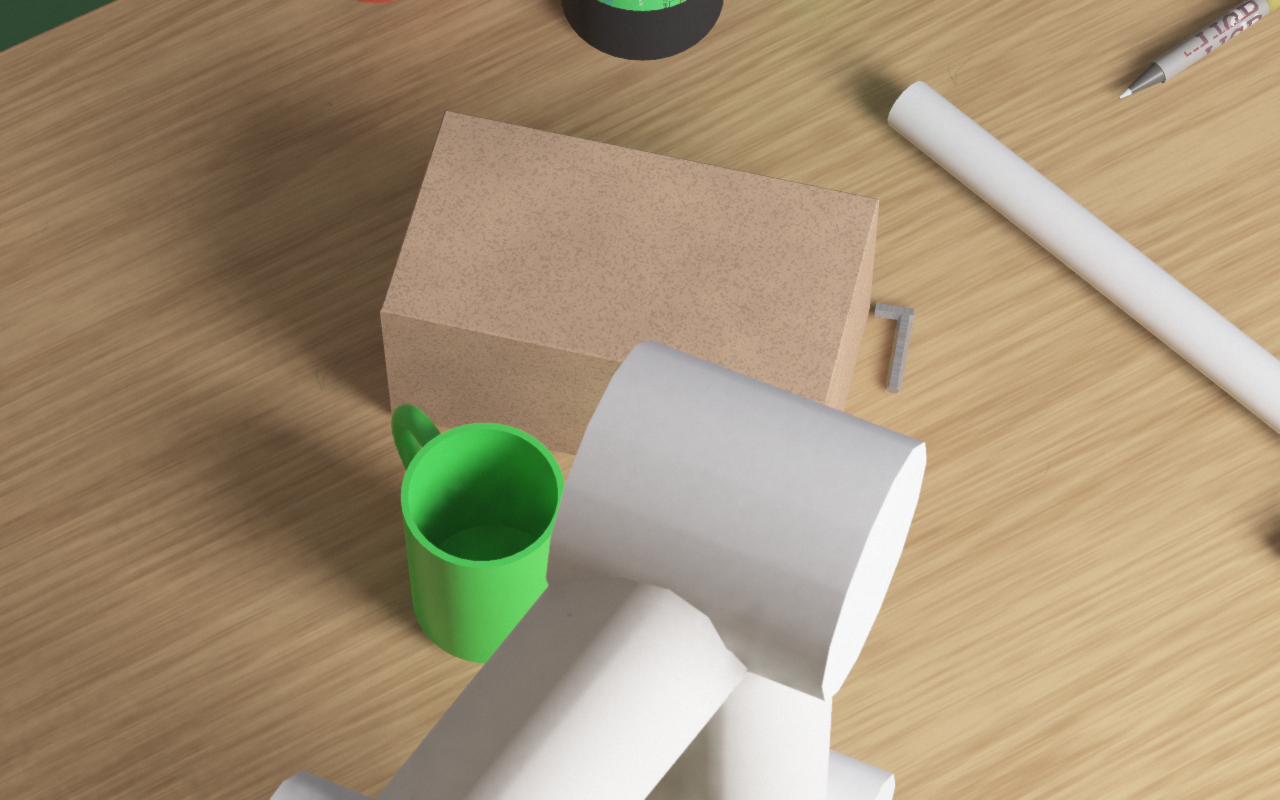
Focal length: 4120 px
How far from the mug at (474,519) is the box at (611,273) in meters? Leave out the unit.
0.12
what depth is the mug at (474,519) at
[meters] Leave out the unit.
1.76
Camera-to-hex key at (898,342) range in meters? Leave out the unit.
1.81
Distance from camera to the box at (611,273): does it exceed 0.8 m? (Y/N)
Y
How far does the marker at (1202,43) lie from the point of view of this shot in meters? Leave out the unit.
1.88
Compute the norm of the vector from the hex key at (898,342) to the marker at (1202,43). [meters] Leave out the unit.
0.21
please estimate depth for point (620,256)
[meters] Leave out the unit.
1.73
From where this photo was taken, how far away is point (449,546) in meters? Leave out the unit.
1.76
